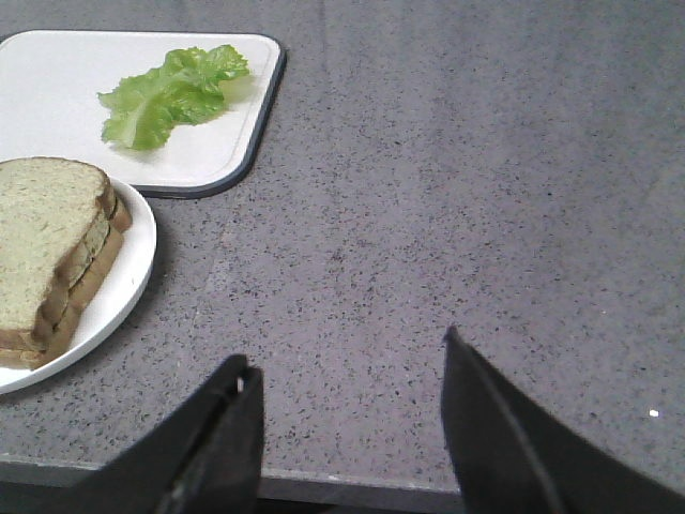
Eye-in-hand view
Tell me whether point 617,176 is closer to the camera than point 627,88. True or false?
Answer:
true
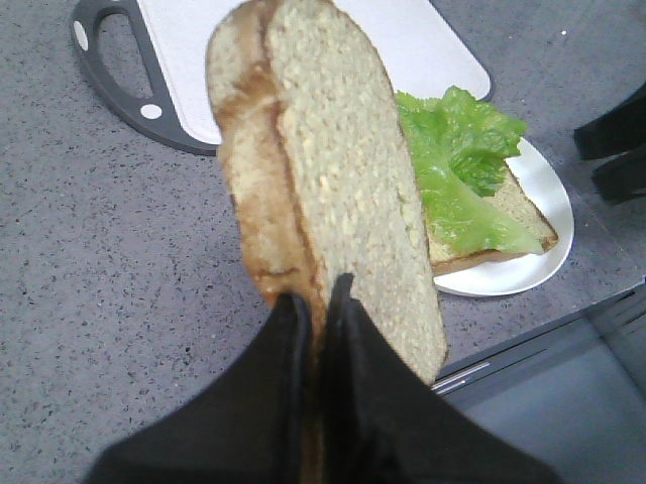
Tell me whether point 42,149 is closer to the camera than point 542,121. True or false?
Answer:
true
